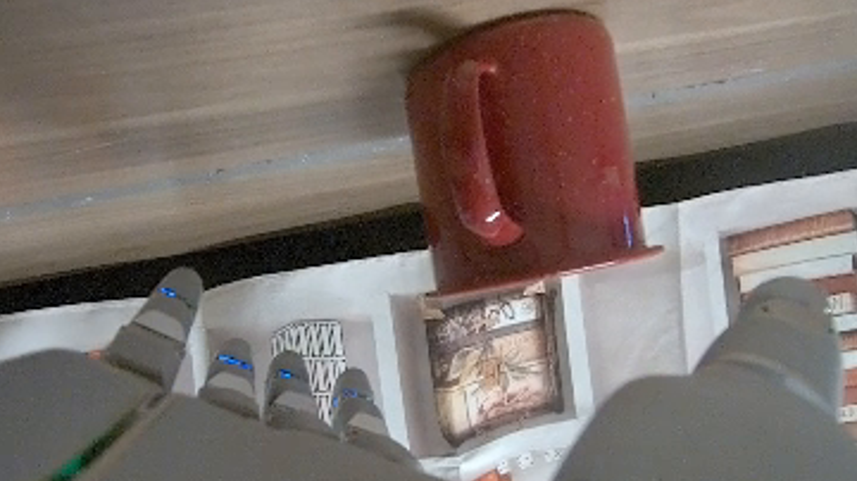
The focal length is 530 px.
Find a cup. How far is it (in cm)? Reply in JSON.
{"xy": [513, 94], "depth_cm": 16.8}
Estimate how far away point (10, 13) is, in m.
0.121
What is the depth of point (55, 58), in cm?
14.3
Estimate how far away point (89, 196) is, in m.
0.270
